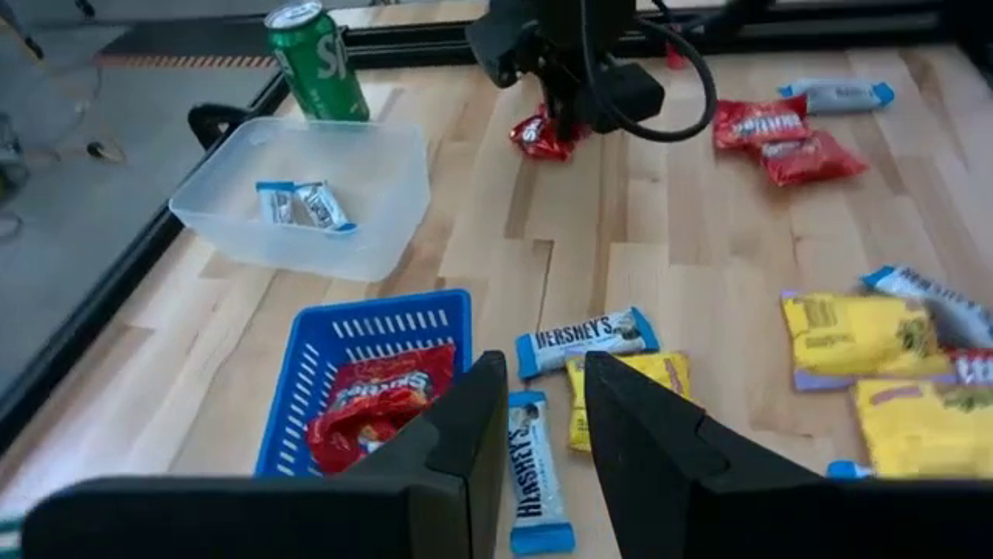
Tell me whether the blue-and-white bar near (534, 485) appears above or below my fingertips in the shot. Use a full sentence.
In the shot, the blue-and-white bar near (534, 485) is below the fingertips.

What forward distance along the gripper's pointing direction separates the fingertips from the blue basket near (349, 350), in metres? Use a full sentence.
The forward offset of the blue basket near (349, 350) from the gripper's fingertips along the tool axis is 0.206 m.

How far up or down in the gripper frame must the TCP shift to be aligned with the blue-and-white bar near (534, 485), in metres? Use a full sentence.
In gripper coordinates, the vertical correction needed to align with the blue-and-white bar near (534, 485) is 0.139 m down.

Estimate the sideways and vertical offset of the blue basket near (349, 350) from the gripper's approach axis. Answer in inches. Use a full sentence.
In gripper coordinates, pointing the fingers straight at the blue basket near (349, 350) calls for a shift of 4.4 in left and 4.0 in down.

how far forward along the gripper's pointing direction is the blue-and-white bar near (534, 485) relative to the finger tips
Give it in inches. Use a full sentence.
Measured along the approach axis, the fingertips are short of the blue-and-white bar near (534, 485) by 4.8 in.

